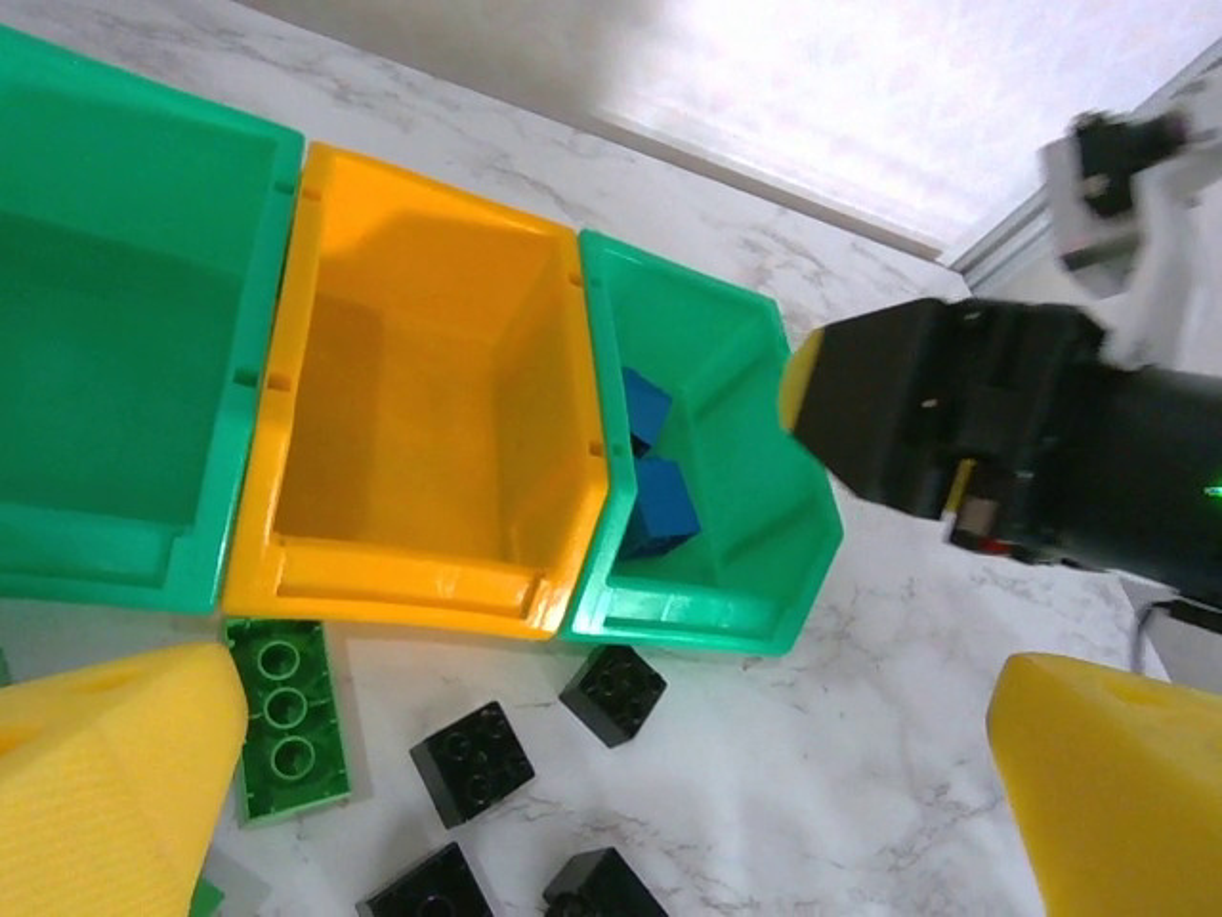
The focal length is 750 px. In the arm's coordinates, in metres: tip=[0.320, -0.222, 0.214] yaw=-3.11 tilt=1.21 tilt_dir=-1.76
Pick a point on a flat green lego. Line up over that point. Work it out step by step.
Flat green lego: pixel (283, 717)
Spot straight below the gripper: (299, 868)
Gap right in the image ≈ -0.019 m
Gap up in the image ≈ 0.041 m
Image right, in the arm's axes = (cos(yaw), sin(yaw)) = (cos(-3.11), sin(-3.11)) = (-1.000, -0.032)
Image up, in the arm's axes = (-sin(yaw), cos(yaw)) = (0.032, -1.000)
Move = gap right · image right + gap up · image up = -0.019 · (-1.000, -0.032) + 0.041 · (0.032, -1.000) = (0.020, -0.040) m
Target = tip + move = (0.320, -0.222) + (0.020, -0.040) = (0.340, -0.262) m
Distance to move = √(0.020² + (-0.040)²) = 0.045 m
Lined up already (within 0.02 m)? 0.045 ≥ 0.02, so no
